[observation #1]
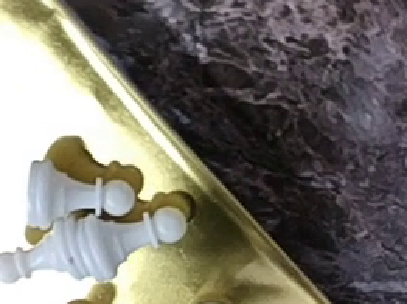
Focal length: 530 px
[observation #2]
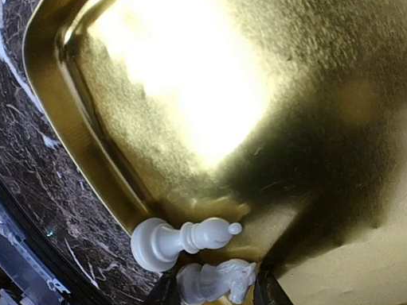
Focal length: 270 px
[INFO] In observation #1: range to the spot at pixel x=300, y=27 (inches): 4
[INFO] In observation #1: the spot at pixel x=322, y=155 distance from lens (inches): 5
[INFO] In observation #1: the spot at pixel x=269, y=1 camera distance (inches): 4
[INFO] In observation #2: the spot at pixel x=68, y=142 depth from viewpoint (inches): 3
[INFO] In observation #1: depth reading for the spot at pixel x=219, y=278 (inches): 5
